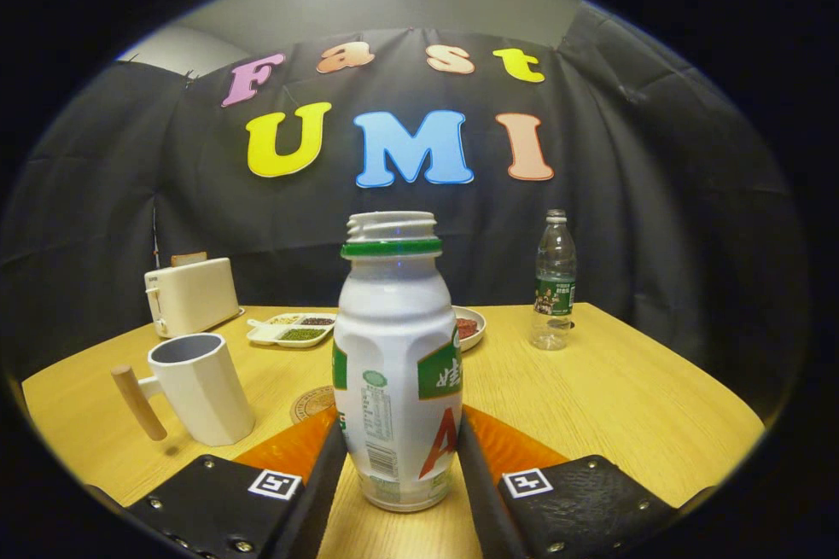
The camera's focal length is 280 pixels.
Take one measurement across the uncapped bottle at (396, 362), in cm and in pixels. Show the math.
True size ≈ 5.0 cm
Opposite edges: (333, 362), (461, 362)
Apparent size = 461 - 333 = 128 px
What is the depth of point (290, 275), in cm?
89.1
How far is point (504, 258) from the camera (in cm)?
82.5
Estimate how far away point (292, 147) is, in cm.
77.2
